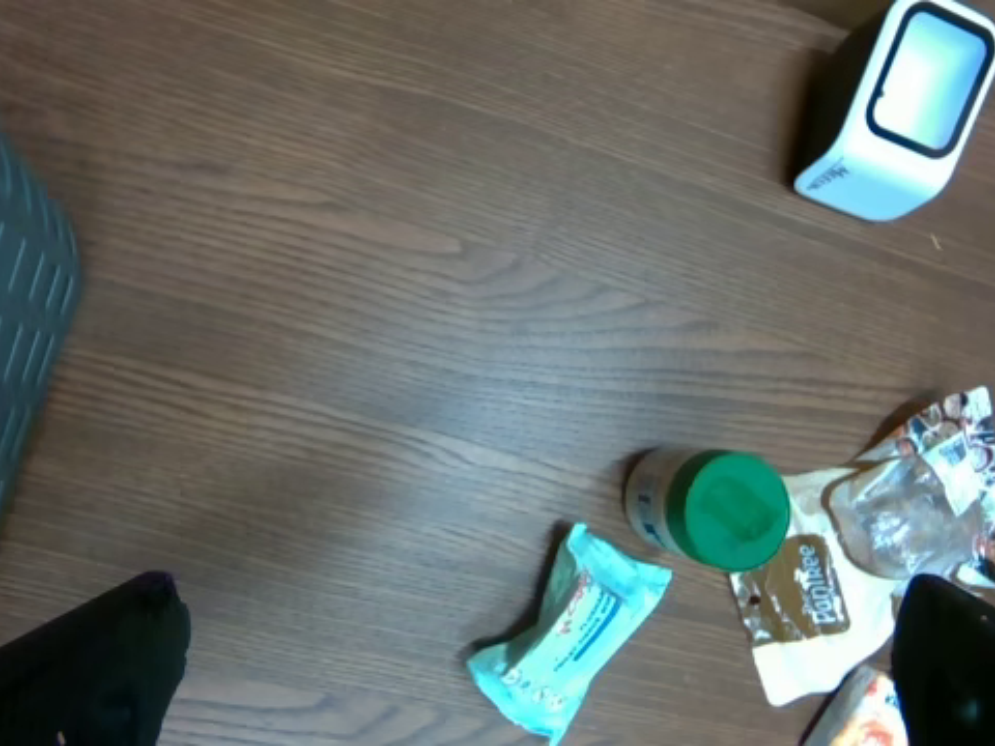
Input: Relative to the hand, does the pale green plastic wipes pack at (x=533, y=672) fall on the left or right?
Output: Right.
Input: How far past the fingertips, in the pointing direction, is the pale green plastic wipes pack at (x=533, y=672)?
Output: 20.1 centimetres.
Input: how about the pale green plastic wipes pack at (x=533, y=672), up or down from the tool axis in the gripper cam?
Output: Down.
